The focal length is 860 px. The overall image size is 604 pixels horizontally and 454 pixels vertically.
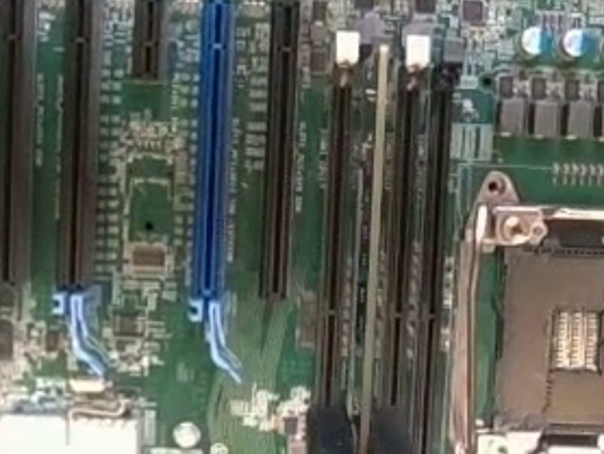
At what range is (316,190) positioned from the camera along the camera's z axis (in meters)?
0.262

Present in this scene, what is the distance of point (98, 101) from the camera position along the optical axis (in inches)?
10.03

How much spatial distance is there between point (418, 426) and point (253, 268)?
71 mm

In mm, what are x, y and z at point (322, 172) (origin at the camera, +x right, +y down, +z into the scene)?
(6, -17, 262)

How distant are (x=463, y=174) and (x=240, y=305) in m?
0.080

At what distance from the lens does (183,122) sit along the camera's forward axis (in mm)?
260

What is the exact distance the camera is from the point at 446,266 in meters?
0.267

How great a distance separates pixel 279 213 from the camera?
0.257 m

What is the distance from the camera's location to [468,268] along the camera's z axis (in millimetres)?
265

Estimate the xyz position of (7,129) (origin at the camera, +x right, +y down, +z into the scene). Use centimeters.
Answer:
(-8.6, -2.9, 24.8)

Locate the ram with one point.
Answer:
(376, 207)

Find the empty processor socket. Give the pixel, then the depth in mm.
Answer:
(581,339), 270 mm

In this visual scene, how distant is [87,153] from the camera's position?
252 mm

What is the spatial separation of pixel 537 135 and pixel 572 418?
89 millimetres

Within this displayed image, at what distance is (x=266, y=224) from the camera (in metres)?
0.257

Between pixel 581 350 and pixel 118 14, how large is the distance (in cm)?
17.7

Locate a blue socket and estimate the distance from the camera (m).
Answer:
[216,166], 0.252 m
